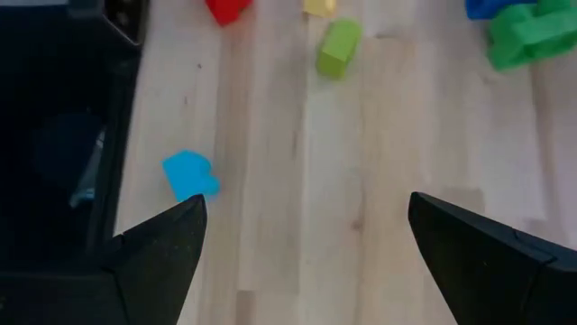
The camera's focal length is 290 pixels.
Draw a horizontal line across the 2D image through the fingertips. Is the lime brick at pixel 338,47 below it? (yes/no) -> No.
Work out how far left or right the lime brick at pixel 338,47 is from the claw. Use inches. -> Right by 1 in.
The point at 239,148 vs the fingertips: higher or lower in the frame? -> Higher.
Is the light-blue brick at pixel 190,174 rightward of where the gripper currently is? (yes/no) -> No.
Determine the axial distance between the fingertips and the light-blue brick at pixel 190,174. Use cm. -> 9 cm.
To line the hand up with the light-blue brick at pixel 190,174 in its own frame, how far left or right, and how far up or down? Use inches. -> Left by 3 in and down by 1 in.
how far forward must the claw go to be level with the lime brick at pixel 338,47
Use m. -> 0.13 m.
